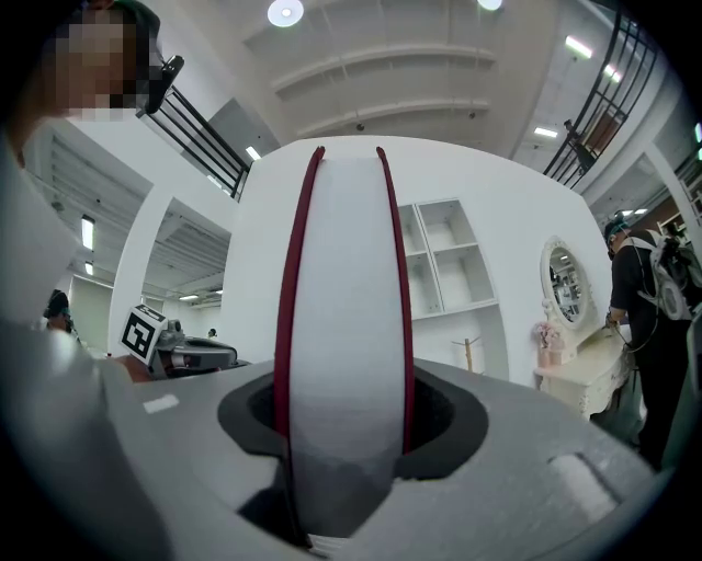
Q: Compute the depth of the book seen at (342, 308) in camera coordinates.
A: 69 millimeters.
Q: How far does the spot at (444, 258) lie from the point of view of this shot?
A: Approximately 876 millimeters.
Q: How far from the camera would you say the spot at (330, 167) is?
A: Its depth is about 98 millimeters.
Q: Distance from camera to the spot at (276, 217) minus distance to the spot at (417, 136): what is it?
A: That's about -1292 millimeters.
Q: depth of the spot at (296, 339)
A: It's 63 millimeters away.
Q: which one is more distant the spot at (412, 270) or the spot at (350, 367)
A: Farther: the spot at (412, 270)
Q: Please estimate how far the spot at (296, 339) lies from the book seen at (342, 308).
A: They're about 23 millimeters apart.
